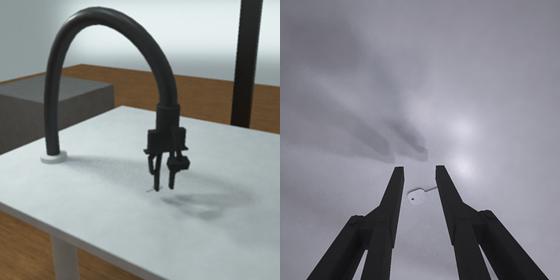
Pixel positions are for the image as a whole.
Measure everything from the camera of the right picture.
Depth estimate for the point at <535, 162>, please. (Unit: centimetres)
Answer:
Its depth is about 15 centimetres.
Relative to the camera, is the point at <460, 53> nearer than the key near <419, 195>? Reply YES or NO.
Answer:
YES
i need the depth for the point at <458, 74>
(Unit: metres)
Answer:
About 0.11 metres from the camera.
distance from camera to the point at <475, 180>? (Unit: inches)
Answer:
Close to 6 inches.
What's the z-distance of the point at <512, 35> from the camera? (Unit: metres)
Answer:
Looks like 0.10 metres.
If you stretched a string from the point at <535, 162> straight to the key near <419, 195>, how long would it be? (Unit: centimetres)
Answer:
It's about 17 centimetres.
